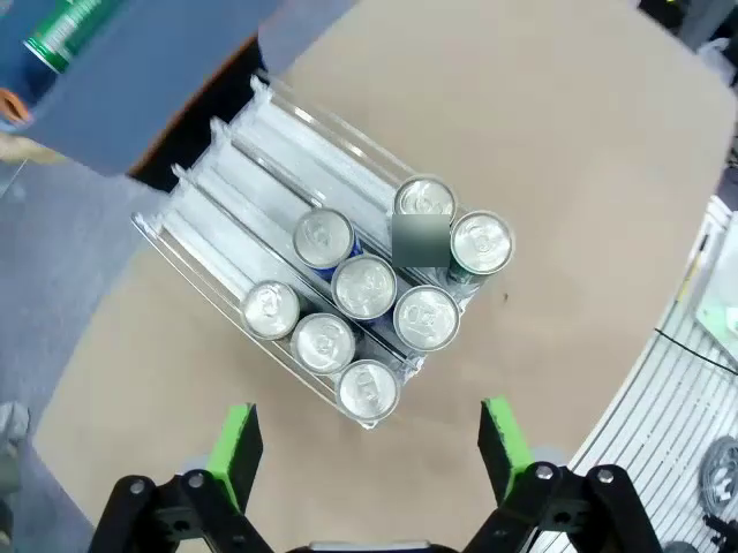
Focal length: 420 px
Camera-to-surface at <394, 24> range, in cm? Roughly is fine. Approx. 51 cm
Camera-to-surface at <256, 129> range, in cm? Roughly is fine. Approx. 50 cm
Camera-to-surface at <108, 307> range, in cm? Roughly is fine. Approx. 49 cm
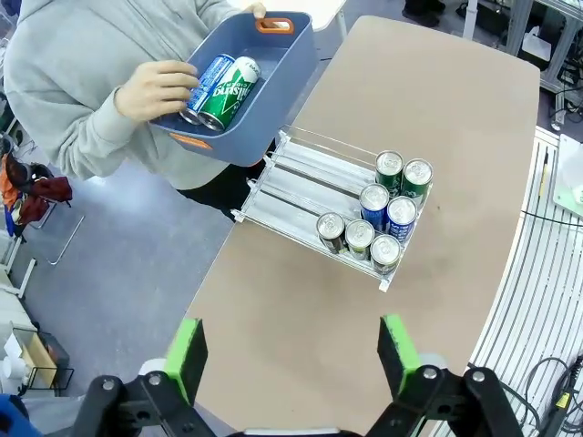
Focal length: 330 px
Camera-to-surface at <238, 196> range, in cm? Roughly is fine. Approx. 93 cm
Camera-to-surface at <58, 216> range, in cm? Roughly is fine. Approx. 221 cm
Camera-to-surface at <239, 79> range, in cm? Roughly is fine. Approx. 50 cm
